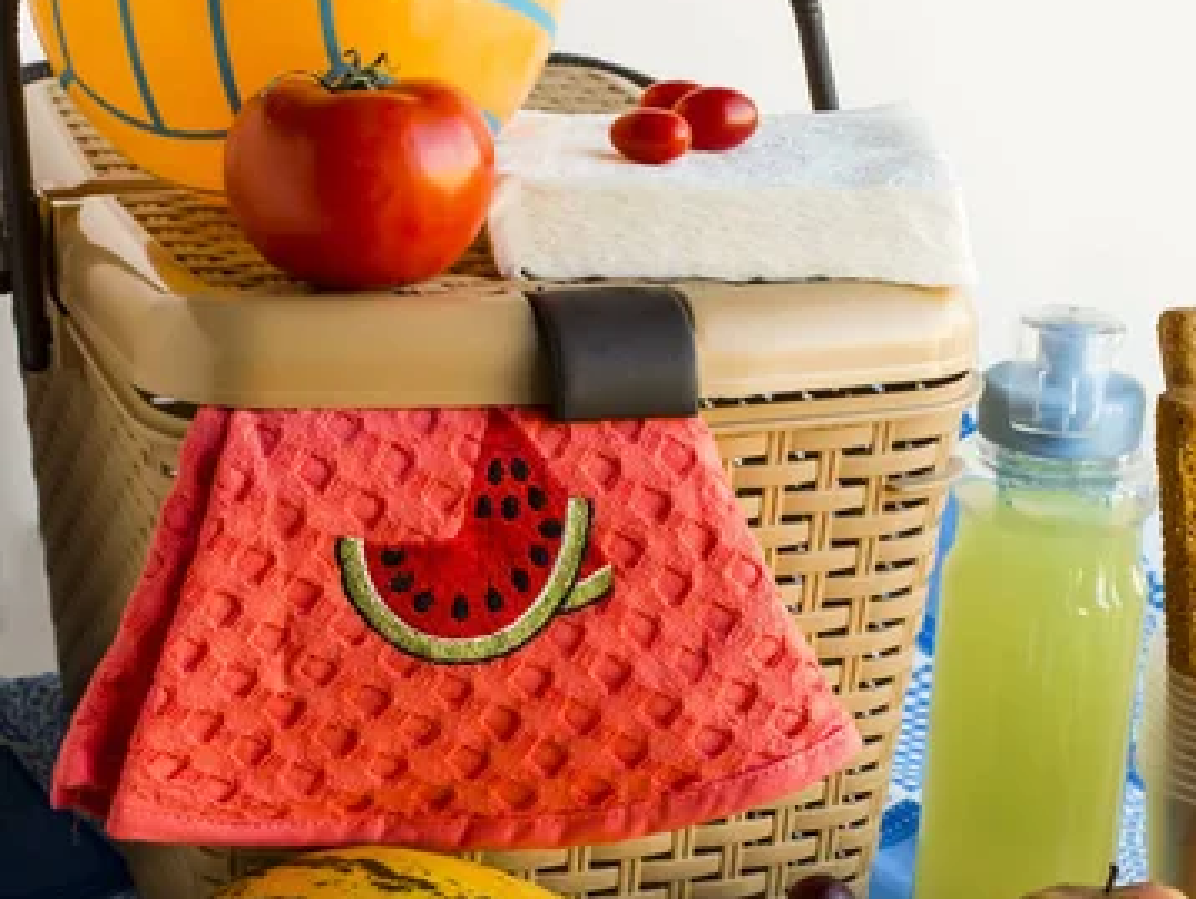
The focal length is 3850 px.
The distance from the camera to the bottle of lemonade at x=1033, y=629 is 1.30 metres.
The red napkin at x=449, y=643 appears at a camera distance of 1.17 metres.
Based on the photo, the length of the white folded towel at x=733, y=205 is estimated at 0.15 metres.
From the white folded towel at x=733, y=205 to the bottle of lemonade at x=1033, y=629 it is 0.18 metres.
